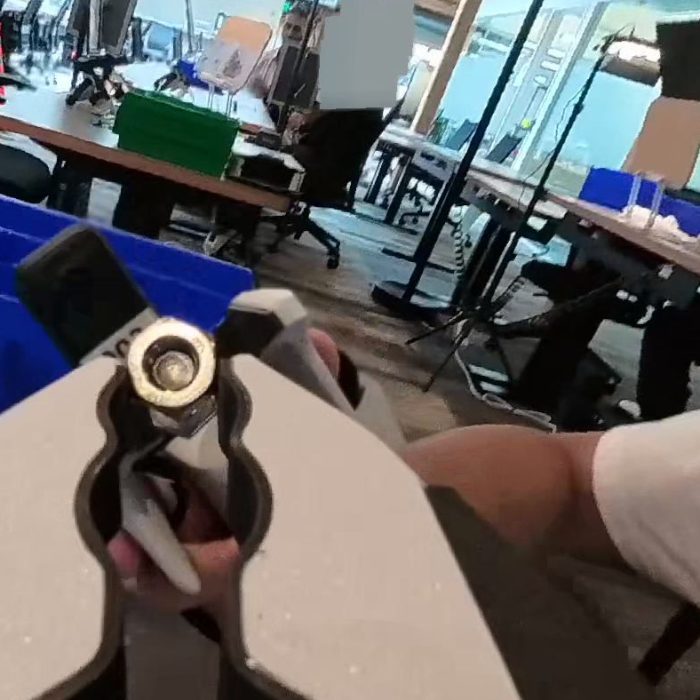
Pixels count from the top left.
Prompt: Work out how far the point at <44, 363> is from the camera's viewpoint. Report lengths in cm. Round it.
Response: 39 cm

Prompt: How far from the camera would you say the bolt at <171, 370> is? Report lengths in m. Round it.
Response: 0.13 m

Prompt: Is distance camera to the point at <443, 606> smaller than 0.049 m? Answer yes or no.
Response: no

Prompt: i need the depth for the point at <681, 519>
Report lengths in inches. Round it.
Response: 18 in

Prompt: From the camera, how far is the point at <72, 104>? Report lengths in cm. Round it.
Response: 208 cm

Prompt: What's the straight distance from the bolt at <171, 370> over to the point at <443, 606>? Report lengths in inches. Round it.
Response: 3 in

